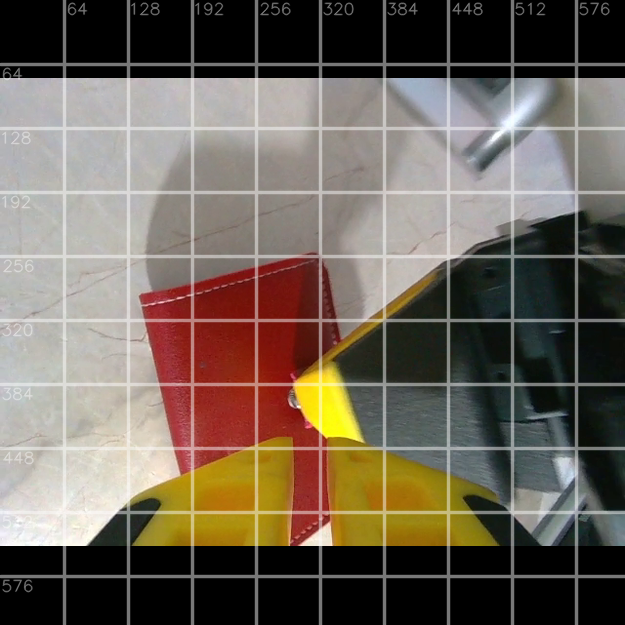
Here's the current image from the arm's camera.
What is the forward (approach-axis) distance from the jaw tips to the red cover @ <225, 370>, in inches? 1.6
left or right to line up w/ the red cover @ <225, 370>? left
